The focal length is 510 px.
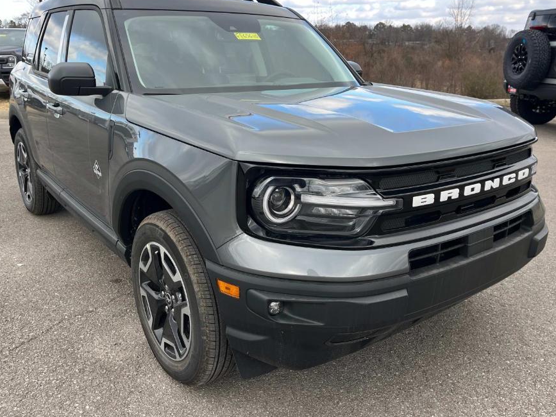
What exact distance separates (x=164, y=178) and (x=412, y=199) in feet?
3.41

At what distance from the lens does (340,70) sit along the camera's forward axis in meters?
3.51

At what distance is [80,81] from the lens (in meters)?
2.61

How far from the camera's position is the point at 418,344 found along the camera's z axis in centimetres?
280

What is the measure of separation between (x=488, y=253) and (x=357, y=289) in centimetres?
71

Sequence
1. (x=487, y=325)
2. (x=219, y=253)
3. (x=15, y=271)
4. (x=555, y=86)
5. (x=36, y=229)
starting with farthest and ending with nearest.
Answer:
(x=555, y=86)
(x=36, y=229)
(x=15, y=271)
(x=487, y=325)
(x=219, y=253)

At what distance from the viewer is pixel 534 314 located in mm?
3122

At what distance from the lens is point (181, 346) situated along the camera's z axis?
2376 millimetres

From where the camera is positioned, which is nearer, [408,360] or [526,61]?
[408,360]

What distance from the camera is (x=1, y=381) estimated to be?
2456mm

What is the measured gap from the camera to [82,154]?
10.2ft

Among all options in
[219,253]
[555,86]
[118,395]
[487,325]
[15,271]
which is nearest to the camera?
[219,253]

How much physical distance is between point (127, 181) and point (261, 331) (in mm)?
1079

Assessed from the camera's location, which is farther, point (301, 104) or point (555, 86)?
point (555, 86)

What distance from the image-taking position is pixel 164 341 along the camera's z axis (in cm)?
249

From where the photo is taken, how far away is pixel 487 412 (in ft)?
7.48

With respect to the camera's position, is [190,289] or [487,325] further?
[487,325]

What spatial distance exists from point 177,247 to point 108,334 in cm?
106

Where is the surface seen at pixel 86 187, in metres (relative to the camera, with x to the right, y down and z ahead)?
(-1.19, -0.13, 3.15)

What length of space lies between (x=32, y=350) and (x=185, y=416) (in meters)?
1.01

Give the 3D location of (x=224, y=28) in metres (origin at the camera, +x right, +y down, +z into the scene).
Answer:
(-0.34, -1.14, 3.19)

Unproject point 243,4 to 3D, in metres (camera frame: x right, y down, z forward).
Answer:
(-0.24, -1.41, 3.50)

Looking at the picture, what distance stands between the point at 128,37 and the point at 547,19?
8.79 m
